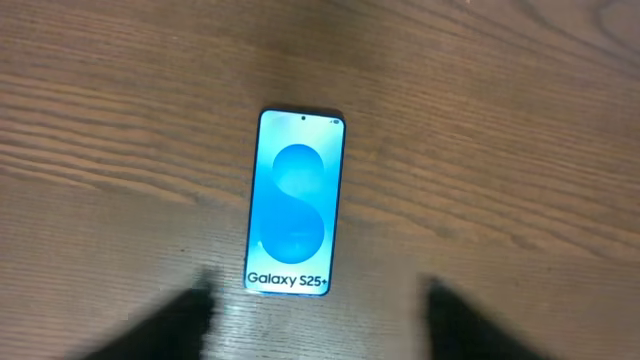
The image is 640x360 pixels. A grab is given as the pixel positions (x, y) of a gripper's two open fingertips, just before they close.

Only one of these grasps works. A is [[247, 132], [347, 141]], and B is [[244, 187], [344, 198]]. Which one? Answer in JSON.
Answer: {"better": "B", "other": "off_balance"}

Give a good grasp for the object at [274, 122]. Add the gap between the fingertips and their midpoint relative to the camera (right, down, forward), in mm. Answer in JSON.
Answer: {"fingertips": [[244, 190], [343, 210]], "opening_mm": 88, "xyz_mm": [-24, 18, 285]}

